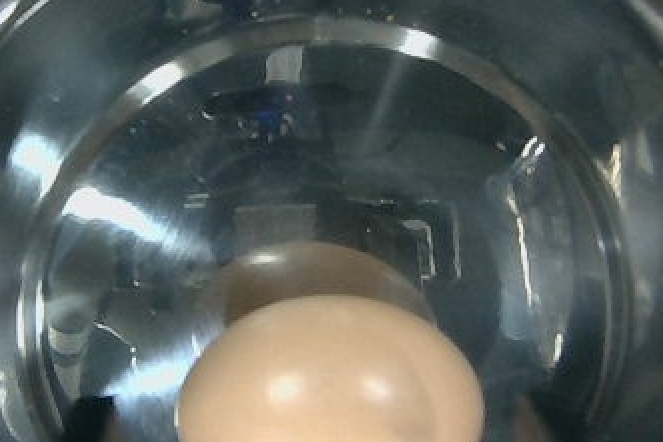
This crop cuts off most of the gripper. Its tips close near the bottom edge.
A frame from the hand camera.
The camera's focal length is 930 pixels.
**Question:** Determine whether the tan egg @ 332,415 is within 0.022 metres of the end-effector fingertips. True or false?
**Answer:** True.

